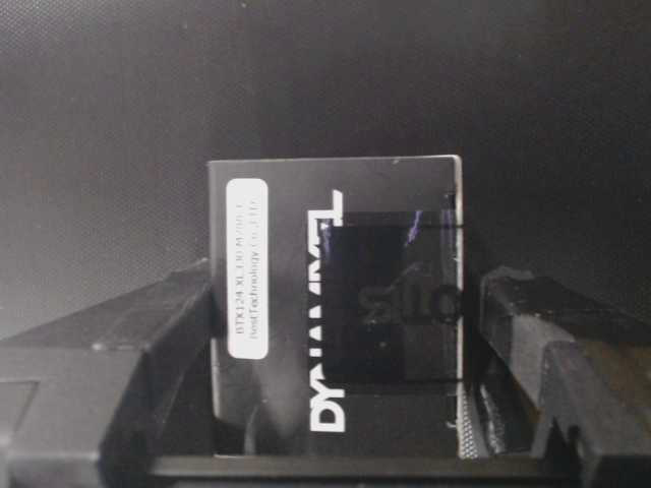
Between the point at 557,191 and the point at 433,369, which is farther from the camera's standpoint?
the point at 557,191

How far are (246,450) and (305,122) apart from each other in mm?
83

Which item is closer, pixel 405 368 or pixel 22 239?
pixel 405 368

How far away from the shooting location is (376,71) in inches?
6.66

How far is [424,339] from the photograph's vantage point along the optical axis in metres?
0.126

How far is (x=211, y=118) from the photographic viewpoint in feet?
0.568

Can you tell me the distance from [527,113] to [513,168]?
0.014 meters

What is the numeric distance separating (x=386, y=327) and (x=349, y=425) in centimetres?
2.0

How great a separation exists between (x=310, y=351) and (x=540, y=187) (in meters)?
0.078

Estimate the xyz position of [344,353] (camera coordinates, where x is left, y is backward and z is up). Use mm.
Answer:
(-4, -127, -19)

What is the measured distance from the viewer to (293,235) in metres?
0.128

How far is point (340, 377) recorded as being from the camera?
12.8 centimetres

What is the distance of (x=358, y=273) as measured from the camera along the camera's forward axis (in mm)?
127

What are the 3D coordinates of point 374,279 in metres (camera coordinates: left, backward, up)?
(-0.010, -0.126, -0.005)

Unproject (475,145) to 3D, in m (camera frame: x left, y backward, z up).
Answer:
(-0.039, -0.168, 0.028)

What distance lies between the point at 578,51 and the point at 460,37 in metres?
0.029

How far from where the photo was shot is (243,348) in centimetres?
14.9

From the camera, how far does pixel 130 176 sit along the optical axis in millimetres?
176

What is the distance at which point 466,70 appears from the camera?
0.549ft

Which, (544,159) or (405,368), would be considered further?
(544,159)

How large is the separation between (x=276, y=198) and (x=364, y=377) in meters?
0.039
